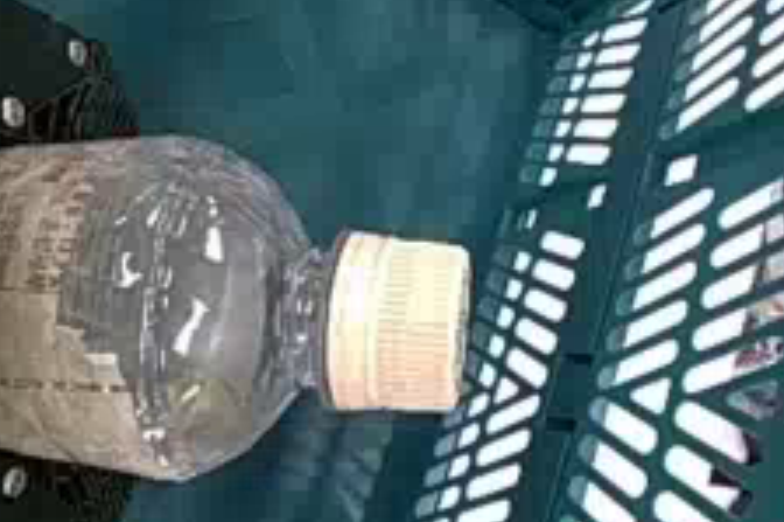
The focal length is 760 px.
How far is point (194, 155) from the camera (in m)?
0.148
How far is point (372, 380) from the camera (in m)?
0.138
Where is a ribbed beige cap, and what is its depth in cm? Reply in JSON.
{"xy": [400, 324], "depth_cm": 13.6}
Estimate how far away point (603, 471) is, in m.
0.242
